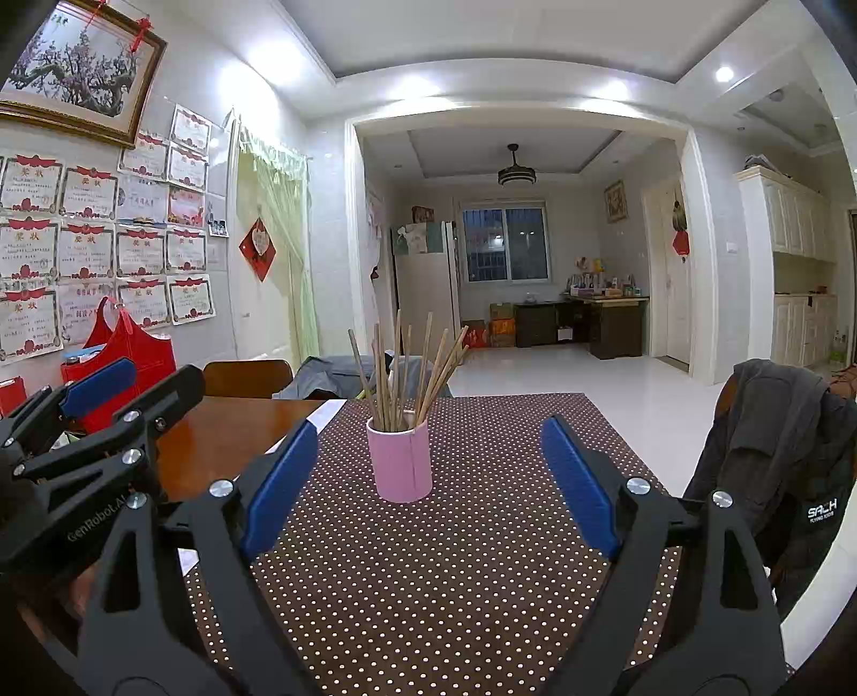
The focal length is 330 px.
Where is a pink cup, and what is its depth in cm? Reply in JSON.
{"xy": [400, 455], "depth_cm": 34.4}
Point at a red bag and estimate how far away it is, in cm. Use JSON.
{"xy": [150, 354], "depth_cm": 74.7}
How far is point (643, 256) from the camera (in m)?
3.224
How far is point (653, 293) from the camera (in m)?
3.093
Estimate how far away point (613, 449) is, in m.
0.480
